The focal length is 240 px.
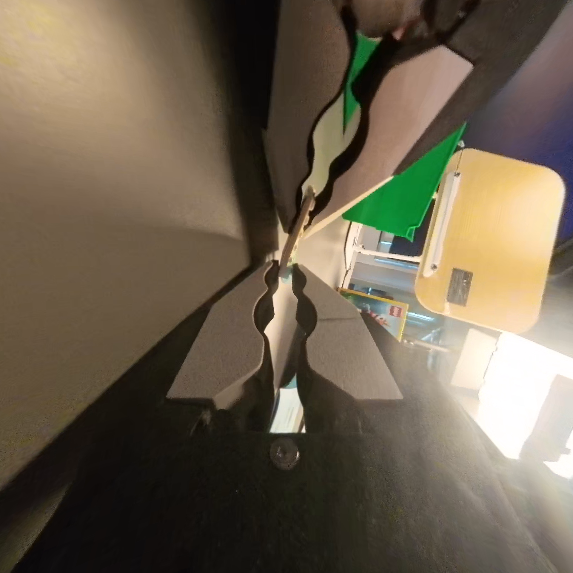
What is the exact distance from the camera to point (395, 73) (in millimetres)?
81

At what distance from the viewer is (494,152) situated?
1189 millimetres

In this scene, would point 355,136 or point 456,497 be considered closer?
point 456,497

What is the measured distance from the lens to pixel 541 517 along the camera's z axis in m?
2.543

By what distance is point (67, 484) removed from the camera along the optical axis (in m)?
0.067

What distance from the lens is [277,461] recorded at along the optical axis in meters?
0.052

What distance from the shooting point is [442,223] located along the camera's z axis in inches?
18.11

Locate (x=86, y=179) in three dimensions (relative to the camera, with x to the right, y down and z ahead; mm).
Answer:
(-45, -24, 54)

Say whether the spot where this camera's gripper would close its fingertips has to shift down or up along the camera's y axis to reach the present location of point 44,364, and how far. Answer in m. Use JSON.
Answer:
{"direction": "down", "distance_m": 0.031}

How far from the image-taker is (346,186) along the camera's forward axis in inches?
4.50

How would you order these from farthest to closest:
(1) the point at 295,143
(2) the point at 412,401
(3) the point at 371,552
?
(1) the point at 295,143 > (2) the point at 412,401 > (3) the point at 371,552

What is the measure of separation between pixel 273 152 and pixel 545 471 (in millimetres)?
3881

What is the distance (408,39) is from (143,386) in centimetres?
14.3

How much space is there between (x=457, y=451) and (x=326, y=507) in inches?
1.30

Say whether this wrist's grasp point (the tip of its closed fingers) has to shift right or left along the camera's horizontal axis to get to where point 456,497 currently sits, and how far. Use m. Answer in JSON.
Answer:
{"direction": "right", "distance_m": 0.032}

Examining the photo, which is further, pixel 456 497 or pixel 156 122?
pixel 156 122

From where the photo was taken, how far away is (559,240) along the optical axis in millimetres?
1489

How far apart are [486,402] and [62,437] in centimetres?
88.7

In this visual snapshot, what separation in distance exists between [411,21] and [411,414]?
0.131 m

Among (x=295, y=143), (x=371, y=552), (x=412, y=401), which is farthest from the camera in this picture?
(x=295, y=143)

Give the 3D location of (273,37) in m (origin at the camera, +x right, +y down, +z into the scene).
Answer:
(-0.004, -0.081, 0.078)

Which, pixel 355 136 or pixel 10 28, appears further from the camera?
pixel 355 136

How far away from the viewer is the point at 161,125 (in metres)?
0.067

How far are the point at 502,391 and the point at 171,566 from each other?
0.798 meters

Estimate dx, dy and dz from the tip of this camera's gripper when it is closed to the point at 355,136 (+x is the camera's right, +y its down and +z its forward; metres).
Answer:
(0.032, -0.056, -0.042)

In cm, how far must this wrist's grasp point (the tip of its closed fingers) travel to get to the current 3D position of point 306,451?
11.4

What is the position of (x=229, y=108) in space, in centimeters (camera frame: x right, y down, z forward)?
(-2.1, -6.7, 9.0)
